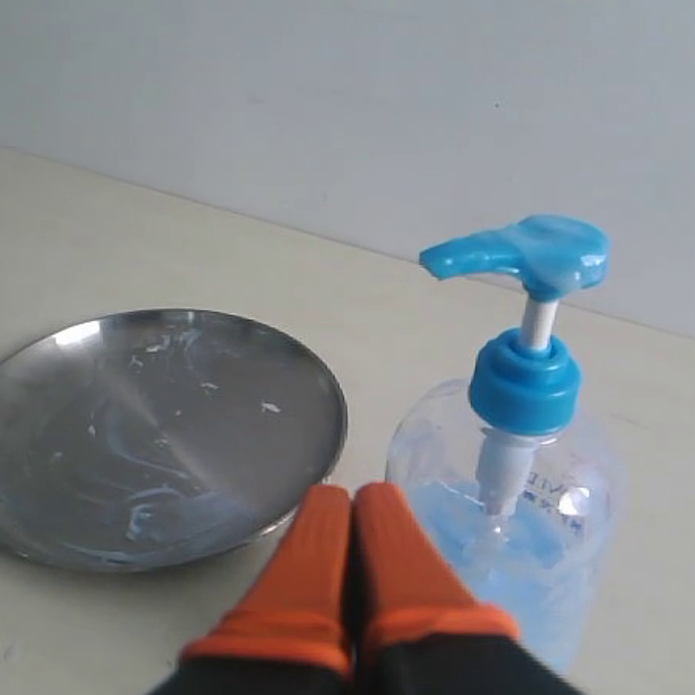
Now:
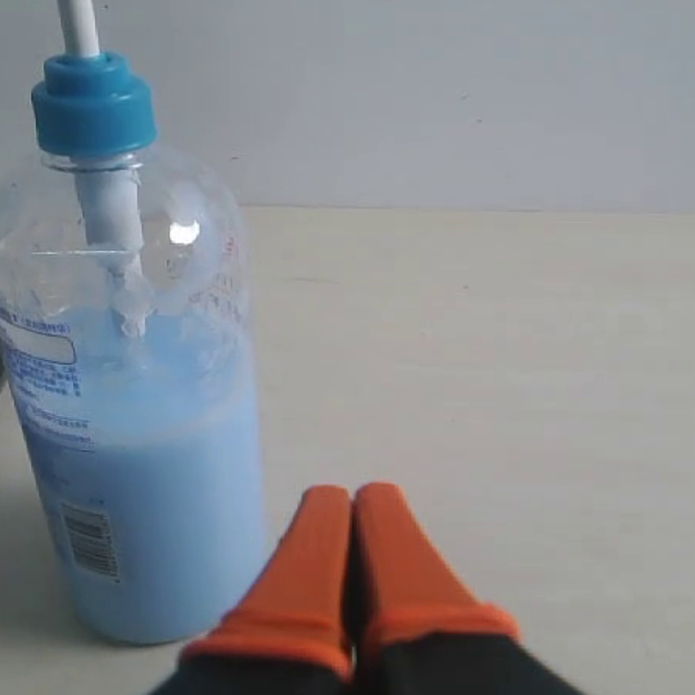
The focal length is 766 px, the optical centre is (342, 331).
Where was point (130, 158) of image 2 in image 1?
[542, 438]
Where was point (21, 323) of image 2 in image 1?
hidden
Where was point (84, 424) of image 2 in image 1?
hidden
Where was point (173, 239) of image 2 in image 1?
[561, 507]
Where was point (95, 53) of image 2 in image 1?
[544, 346]
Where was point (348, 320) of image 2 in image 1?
[660, 480]
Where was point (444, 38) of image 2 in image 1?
out of view
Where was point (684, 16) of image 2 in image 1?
out of view
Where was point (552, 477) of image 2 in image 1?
out of view
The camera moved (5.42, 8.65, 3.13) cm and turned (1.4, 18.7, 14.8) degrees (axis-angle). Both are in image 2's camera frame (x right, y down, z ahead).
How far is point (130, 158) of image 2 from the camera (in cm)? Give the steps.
In image 1: (542, 438)
Lens distortion: small
Without the rotation = (542, 438) rotated by (-1.4, -18.7, -14.8) degrees = (313, 432)
Parallax in y = 432 - 158 = 274 px
Pixels from centre = 432 - 331 = 101 px
Depth = (focal length * move down - pixels from centre * move ahead) / parallax = (766 * 8.65 - 101 * 3.13) / 274 = (6625.9 - 316.13) / 274 = 6309.77 / 274 = 23.0 cm
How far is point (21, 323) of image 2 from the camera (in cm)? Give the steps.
In image 1: hidden, so can't triangulate
Depth by eye ~ 24.7 cm
